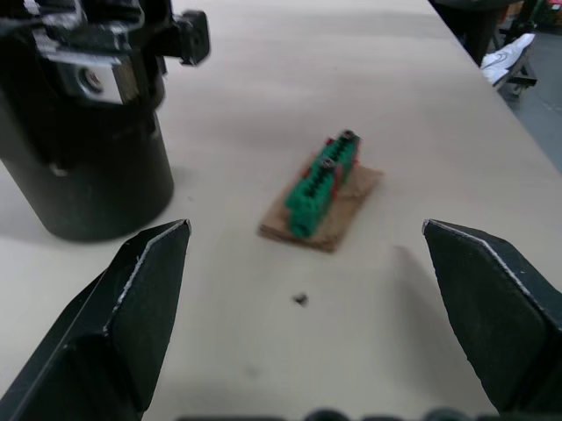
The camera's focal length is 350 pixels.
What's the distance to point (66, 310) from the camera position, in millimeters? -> 62 millimeters or so.
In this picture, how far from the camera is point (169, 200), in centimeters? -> About 12.7 centimeters from the camera.
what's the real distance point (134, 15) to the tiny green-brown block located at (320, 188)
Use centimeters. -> Roughly 6.9 centimeters.
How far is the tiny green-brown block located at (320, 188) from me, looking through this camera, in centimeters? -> Maybe 11.2 centimeters.
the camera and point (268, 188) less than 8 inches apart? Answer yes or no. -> yes
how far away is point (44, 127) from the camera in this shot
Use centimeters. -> 7.9 centimeters.
